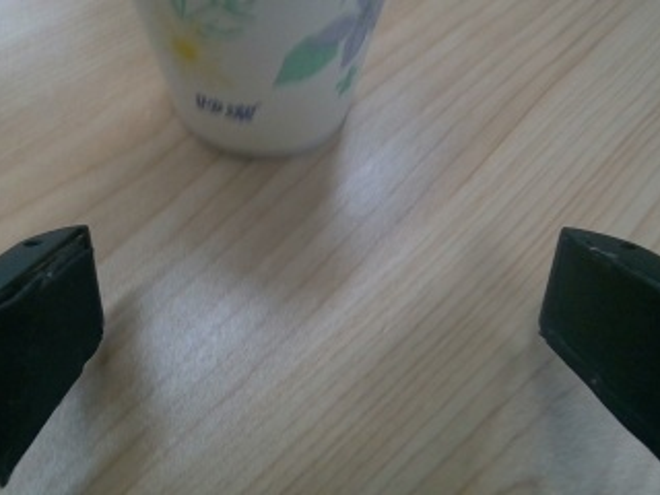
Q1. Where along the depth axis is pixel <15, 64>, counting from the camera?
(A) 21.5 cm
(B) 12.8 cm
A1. (B) 12.8 cm

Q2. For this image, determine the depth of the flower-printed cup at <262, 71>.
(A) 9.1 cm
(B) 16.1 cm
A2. (A) 9.1 cm

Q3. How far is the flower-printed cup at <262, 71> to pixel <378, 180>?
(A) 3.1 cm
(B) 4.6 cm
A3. (B) 4.6 cm

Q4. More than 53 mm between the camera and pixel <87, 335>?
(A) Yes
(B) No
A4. (A) Yes

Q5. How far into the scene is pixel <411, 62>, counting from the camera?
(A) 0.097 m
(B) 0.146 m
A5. (B) 0.146 m

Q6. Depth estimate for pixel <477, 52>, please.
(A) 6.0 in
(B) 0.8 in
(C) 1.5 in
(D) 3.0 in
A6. (A) 6.0 in

